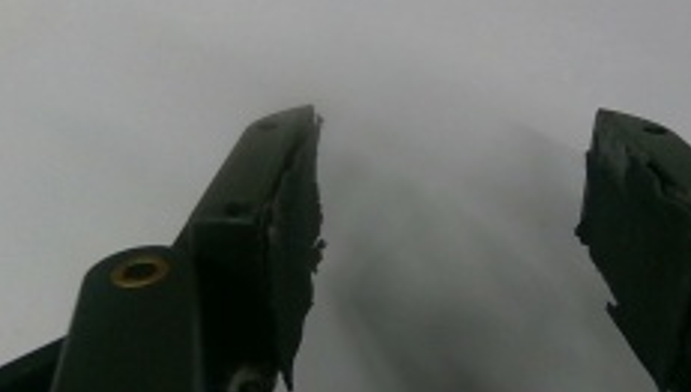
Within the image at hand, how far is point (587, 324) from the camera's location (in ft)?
0.378

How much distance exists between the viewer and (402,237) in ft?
0.408

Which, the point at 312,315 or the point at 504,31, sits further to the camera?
the point at 504,31

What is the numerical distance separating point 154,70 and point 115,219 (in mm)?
36

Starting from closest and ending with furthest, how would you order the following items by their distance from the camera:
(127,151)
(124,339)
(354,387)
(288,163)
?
(124,339) → (288,163) → (354,387) → (127,151)

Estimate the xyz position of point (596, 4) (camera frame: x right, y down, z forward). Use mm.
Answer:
(60, -45, 148)

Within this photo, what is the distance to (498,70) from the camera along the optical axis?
14.0 centimetres

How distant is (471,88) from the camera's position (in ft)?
0.454

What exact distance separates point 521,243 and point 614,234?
0.112 feet

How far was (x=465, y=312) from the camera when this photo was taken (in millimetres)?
117

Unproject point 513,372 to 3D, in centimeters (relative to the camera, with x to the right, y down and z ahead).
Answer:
(2.9, 3.0, 11.2)

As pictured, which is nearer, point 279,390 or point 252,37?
point 279,390

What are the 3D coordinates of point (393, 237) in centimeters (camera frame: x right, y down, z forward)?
(0.9, 0.8, 12.4)

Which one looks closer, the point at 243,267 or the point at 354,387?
the point at 243,267

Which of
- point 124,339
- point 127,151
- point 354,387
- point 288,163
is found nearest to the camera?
point 124,339

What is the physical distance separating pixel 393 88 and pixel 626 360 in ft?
0.229

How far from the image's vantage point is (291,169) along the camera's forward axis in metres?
0.085

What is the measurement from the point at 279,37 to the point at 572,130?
0.223 feet

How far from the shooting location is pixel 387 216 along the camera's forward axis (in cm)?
12.6

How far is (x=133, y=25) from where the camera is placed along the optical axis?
0.150 meters

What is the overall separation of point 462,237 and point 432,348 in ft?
0.071

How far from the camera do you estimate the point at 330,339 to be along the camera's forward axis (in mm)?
117

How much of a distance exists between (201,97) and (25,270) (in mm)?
47
